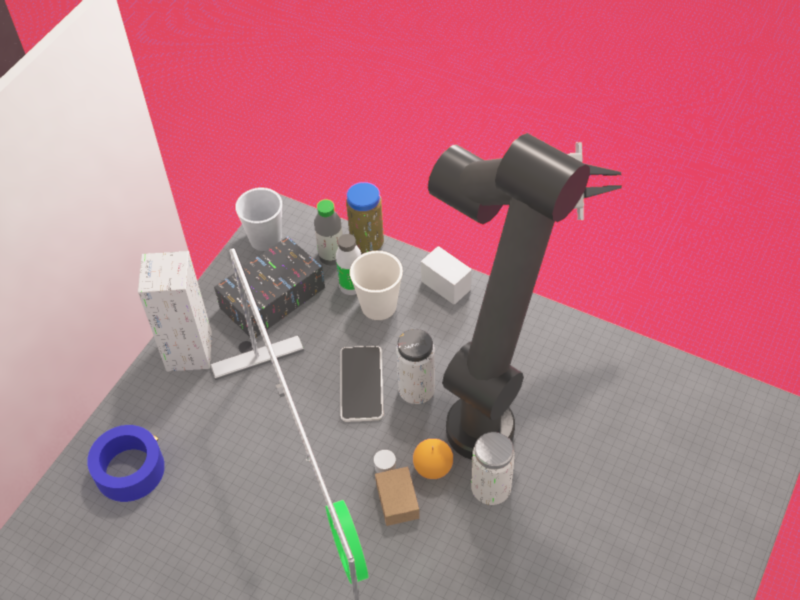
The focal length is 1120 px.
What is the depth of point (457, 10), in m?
3.56
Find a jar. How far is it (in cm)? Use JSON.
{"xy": [416, 366], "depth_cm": 177.1}
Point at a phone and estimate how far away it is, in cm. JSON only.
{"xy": [361, 384], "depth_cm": 188.6}
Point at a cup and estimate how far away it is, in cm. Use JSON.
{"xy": [258, 211], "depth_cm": 207.6}
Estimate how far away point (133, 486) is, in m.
1.75
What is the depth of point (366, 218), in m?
1.98
